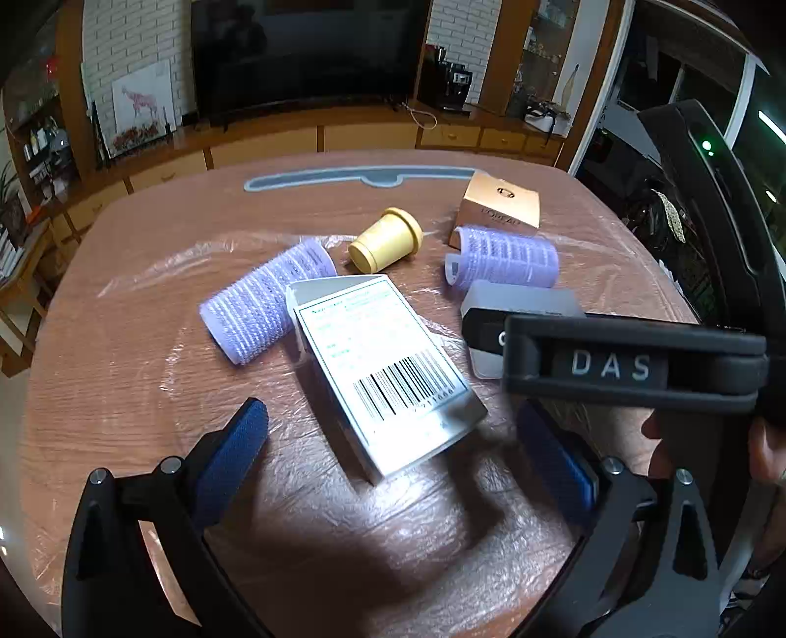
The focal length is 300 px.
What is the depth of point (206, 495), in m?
0.062
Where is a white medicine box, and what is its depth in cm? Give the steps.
Pixel: (387, 364)
Edges: (329, 389), (429, 331)
Size in pixels = √((429 - 329)² + (389 - 331)²) = 116 px
Real size ≈ 4.4 cm
Depth = focal length × real size / size in pixels = 300 × 4.4 / 116 = 11.4 cm
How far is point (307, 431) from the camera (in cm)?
13.2
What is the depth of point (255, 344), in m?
0.133
